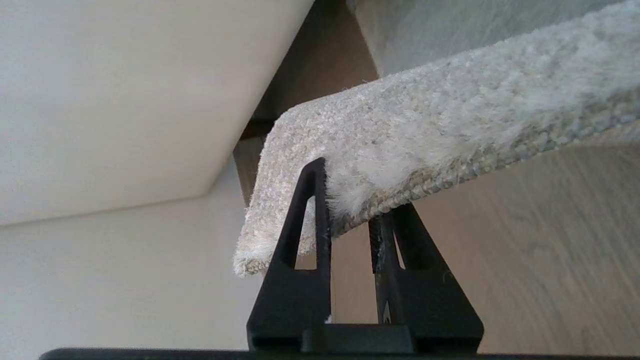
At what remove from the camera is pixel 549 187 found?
1.042ft

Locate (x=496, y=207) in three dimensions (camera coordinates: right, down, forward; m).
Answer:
(0.195, 0.029, 0.362)

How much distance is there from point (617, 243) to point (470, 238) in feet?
0.446

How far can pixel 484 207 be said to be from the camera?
374 millimetres

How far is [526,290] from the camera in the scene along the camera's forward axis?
1.115 ft

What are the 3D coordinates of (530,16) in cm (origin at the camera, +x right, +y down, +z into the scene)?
(18.8, -15.0, 29.0)

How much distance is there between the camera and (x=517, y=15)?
0.300 meters

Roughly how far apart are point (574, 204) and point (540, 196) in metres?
0.028

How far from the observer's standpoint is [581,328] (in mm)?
301

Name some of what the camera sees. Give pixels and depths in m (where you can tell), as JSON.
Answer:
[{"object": "floor", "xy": [525, 250], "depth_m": 0.339}, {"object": "white sofa underside", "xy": [125, 90]}]

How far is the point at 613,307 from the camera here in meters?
0.282

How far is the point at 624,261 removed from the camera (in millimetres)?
276

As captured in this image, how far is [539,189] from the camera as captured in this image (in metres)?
0.325

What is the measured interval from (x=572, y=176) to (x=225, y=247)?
627mm

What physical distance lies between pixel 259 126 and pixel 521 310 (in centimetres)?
60.7
